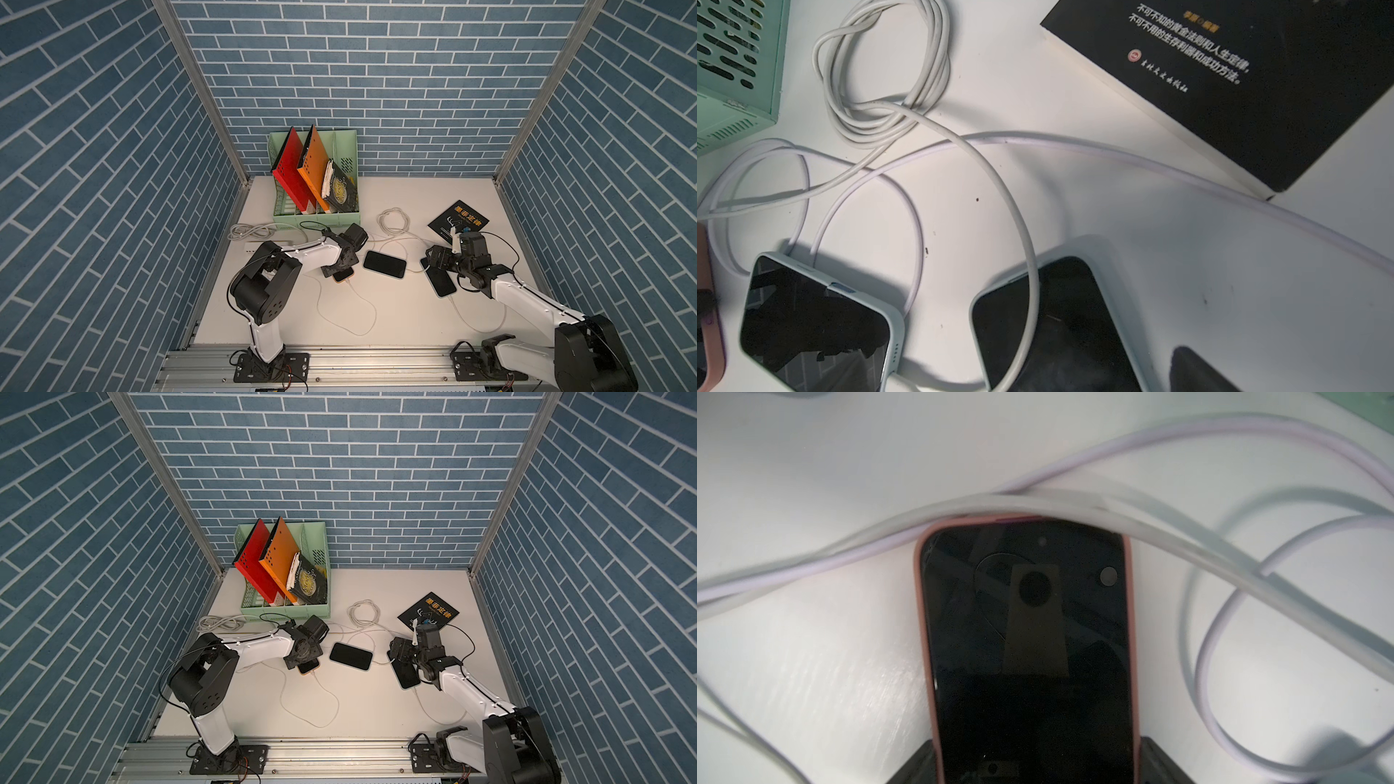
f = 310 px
### Please estimate how far the pale-cased phone seen at (1080, 328) lies ahead of the gripper tips along its pointing axis.
(A) 1.6 inches
(B) 0.8 inches
A

### How far do I shift left or right to line up with the pale-cased phone seen at (1080, 328)?
(A) 1.2 inches left
(B) 1.2 inches right
B

